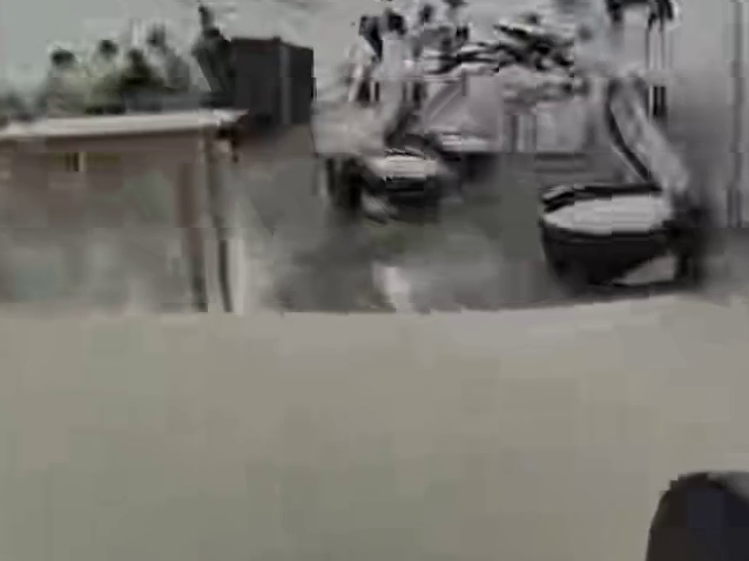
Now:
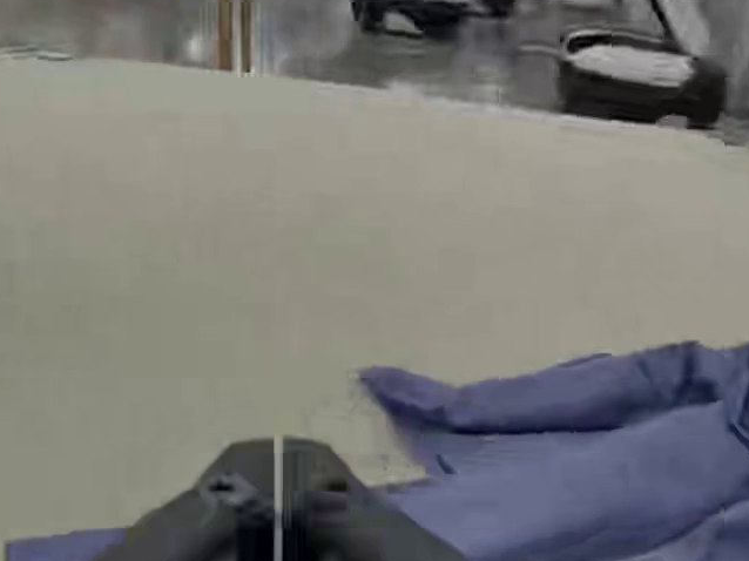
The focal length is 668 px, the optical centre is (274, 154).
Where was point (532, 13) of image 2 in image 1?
[510, 173]
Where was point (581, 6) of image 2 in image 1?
[559, 154]
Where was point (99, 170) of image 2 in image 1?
[31, 447]
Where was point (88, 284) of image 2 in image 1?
out of view
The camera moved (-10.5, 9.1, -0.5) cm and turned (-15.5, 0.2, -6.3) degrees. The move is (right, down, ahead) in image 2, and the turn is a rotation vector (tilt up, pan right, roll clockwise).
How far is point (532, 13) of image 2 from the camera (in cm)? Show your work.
Same point in image 1: (510, 173)
Lens distortion: too large to triangulate
Depth ~ 466.6 cm
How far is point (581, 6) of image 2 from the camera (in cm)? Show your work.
Same point in image 1: (559, 154)
Lens distortion: too large to triangulate
Depth ~ 500.0 cm
